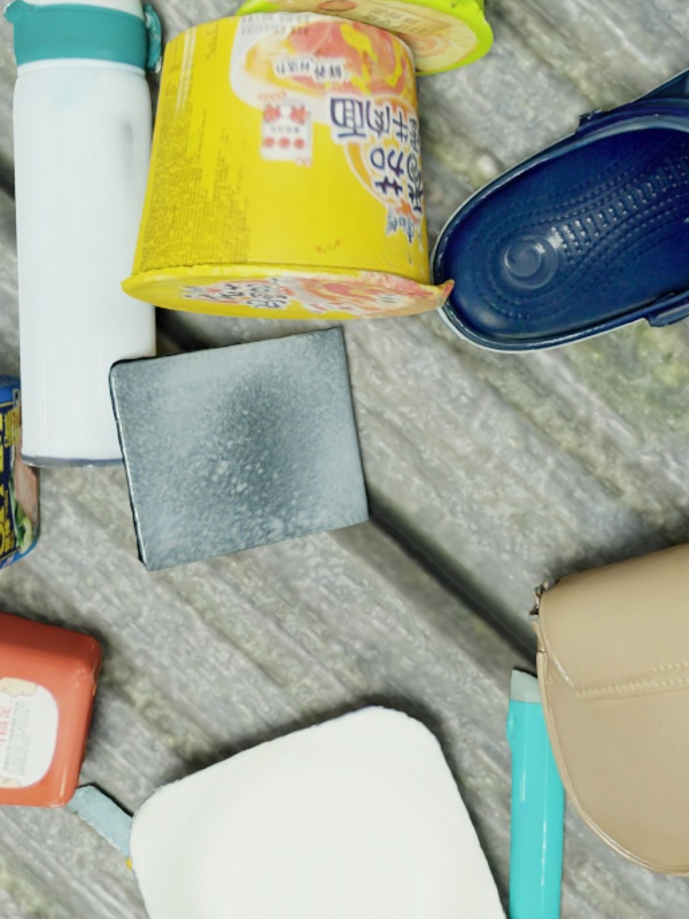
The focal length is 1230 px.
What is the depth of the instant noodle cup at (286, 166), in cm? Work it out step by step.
Endpoints: (123, 283), (450, 283)
Actual span: about 14.3 cm
Span in pixels = 450 - 123 = 327 px
Depth = focal length * actual span / span in pixels = 1230 * 14.3 / 327 = 53.8 cm
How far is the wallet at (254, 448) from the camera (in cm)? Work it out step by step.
Endpoints: (124, 468), (358, 430)
Actual span: about 11.1 cm
Span in pixels = sqrt((358 - 124)^2 + (468 - 430)^2) = 237 px
Depth = focal length * actual span / span in pixels = 1230 * 11.1 / 237 = 57.6 cm
